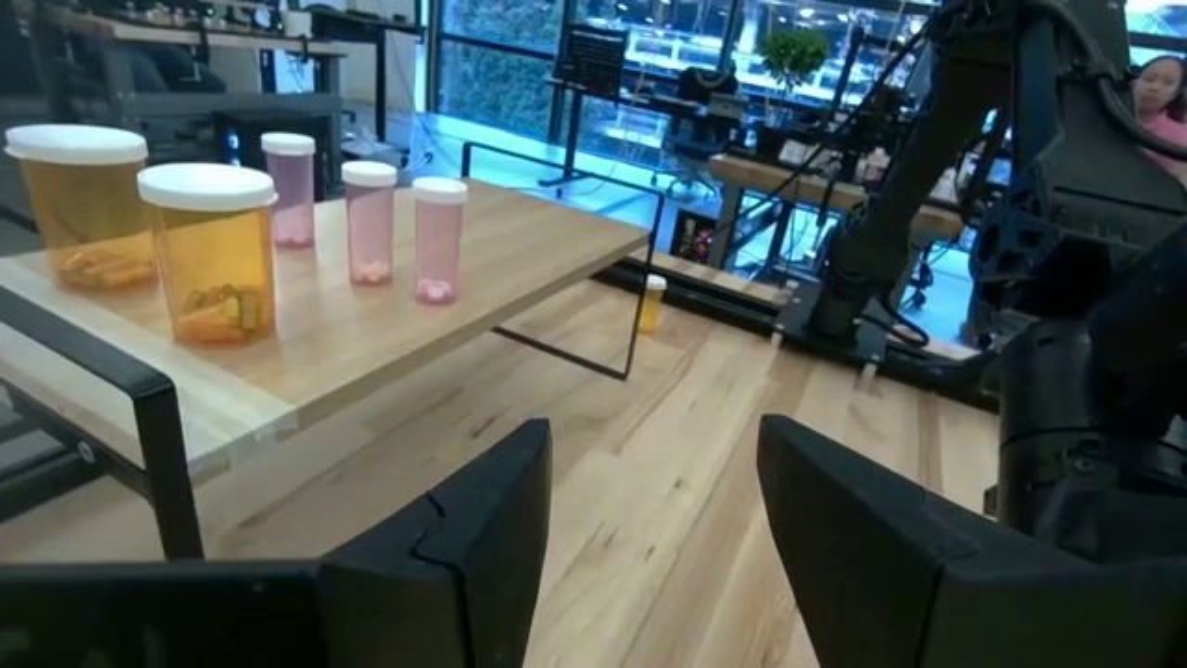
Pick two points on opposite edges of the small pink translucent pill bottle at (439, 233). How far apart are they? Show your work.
Physical span: about 6.5 cm
Endpoints: (439, 177), (439, 303)
Apparent span = 303 - 177 = 126 px
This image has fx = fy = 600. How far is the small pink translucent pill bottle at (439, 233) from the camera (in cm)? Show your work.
Distance = focal length * physical span / apparent span = 600 * 6.5 / 126 = 31.0 cm
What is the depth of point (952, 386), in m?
0.65
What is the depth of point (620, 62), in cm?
389.0
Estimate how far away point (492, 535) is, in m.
0.07
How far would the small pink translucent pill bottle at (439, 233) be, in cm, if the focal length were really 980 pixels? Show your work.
Distance = focal length * physical span / apparent span = 980 * 6.5 / 126 = 50.6 cm
